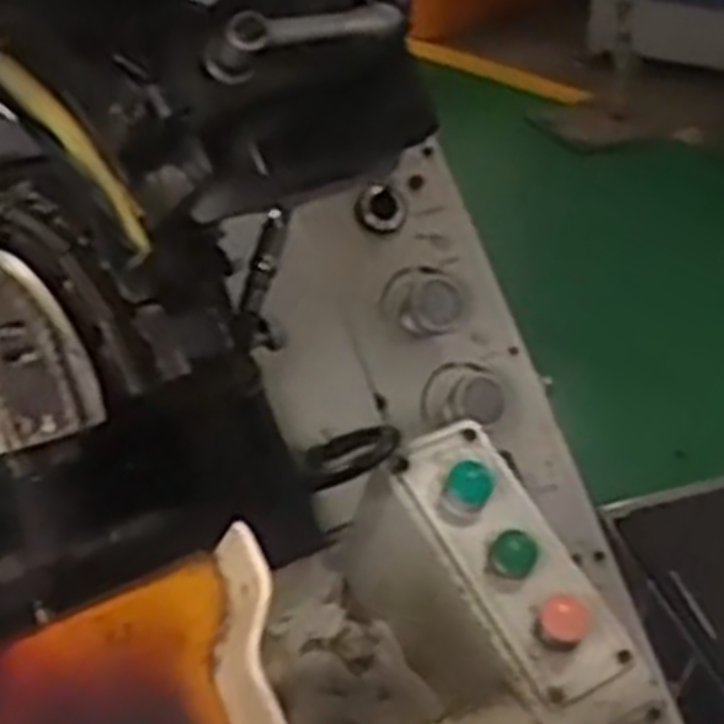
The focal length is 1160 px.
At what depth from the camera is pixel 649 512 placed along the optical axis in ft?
4.286

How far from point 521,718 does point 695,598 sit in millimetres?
535

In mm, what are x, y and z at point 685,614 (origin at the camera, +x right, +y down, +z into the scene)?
(347, 271, 1222)

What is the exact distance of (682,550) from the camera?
4.170ft

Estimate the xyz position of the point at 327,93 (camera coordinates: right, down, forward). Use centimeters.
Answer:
(-1.6, -12.5, 54.2)

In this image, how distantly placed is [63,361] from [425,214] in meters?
0.611

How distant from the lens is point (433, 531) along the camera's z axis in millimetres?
831

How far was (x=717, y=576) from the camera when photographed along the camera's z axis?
1.237m

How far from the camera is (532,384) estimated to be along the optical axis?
113.4 cm

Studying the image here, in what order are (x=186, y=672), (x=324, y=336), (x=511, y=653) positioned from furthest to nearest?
(x=324, y=336), (x=511, y=653), (x=186, y=672)

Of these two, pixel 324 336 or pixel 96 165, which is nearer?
pixel 96 165

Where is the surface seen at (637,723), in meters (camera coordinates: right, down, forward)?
(0.184, 0.242, 0.765)

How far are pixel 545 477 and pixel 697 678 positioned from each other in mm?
288

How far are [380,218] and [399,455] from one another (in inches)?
12.17

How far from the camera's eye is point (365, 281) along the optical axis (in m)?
1.068

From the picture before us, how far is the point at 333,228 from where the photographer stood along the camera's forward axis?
41.00 inches

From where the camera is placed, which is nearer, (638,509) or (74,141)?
(74,141)

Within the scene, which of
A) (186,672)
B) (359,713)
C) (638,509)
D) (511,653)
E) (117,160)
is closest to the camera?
(117,160)

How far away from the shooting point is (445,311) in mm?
1079

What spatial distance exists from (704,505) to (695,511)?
1.5 centimetres

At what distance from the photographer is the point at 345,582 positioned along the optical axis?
993 mm

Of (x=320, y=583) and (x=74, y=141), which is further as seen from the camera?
(x=320, y=583)

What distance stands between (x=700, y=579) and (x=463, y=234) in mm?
466
